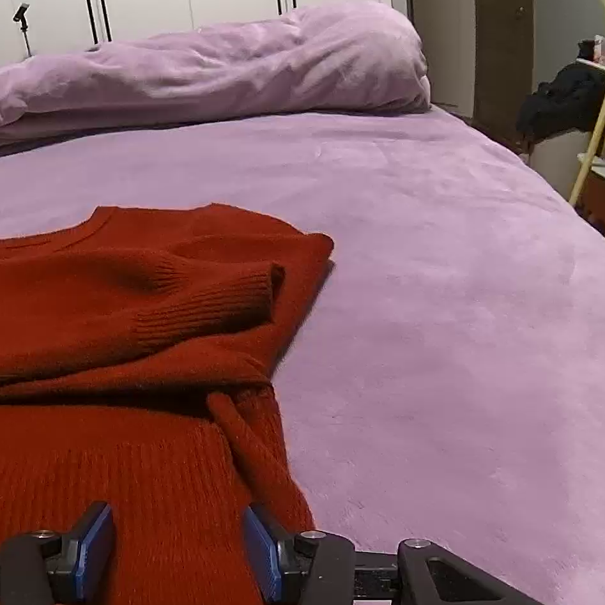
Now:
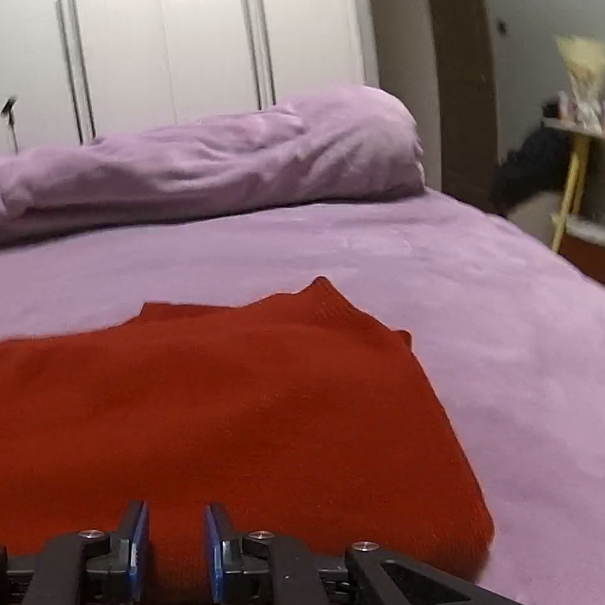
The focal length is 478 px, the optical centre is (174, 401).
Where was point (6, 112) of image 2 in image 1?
[19, 18]
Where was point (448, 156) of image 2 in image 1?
[481, 84]
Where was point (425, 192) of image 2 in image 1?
[429, 110]
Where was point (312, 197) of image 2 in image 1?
[304, 106]
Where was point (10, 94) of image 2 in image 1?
[22, 1]
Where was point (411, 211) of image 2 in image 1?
[400, 125]
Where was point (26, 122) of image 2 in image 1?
[37, 28]
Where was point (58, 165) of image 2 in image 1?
[50, 74]
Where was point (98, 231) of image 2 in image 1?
[89, 136]
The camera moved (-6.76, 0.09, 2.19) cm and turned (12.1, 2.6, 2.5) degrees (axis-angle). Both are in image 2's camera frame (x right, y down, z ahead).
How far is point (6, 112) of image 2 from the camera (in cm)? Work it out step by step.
In image 1: (19, 18)
Lens distortion: too large to triangulate
Estimated depth ≈ 173.4 cm
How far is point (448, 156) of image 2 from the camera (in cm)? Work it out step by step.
In image 1: (481, 84)
Lens distortion: too large to triangulate
Estimated depth ≈ 278.2 cm
